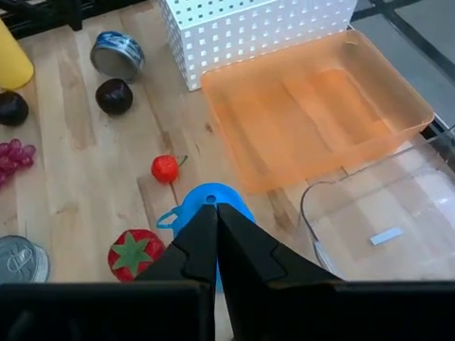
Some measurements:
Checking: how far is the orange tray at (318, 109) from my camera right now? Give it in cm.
Looking through the camera, the orange tray at (318, 109) is about 47.3 cm away.
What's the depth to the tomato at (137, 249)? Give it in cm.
In camera coordinates, the tomato at (137, 249) has a depth of 33.6 cm.
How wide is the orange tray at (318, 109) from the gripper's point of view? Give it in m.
Edge to edge, the orange tray at (318, 109) spans 0.259 m.
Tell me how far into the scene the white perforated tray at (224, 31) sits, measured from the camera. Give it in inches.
The camera is separated from the white perforated tray at (224, 31) by 17.1 in.
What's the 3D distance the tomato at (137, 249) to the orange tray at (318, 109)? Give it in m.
Measured point to point, the tomato at (137, 249) and the orange tray at (318, 109) are 0.340 m apart.
